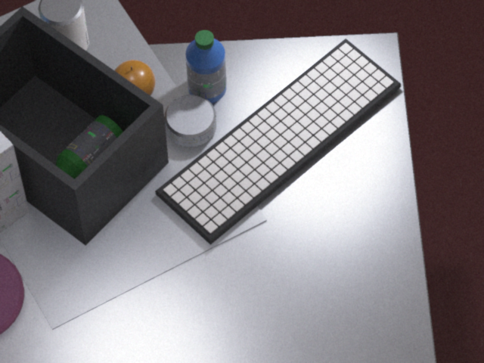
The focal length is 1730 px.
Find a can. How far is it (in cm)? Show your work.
Location: (190, 120)
Opposite edges: (164, 123), (216, 118)
Size in pixels = √((216 - 164)² + (123 - 118)²) = 52 px
Actual size ≈ 8.4 cm
Distance = focal length × actual size / size in pixels = 1730 × 8.4 / 52 = 279.5 cm
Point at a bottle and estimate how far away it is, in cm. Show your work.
Location: (206, 67)
Opposite edges: (186, 67), (225, 65)
Size in pixels = √((225 - 186)² + (67 - 65)²) = 39 px
Actual size ≈ 6.4 cm
Distance = focal length × actual size / size in pixels = 1730 × 6.4 / 39 = 283.9 cm
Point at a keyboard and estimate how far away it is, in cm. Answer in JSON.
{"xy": [277, 141], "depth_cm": 281.1}
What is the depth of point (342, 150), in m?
2.823
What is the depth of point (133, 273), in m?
2.708
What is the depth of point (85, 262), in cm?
271.9
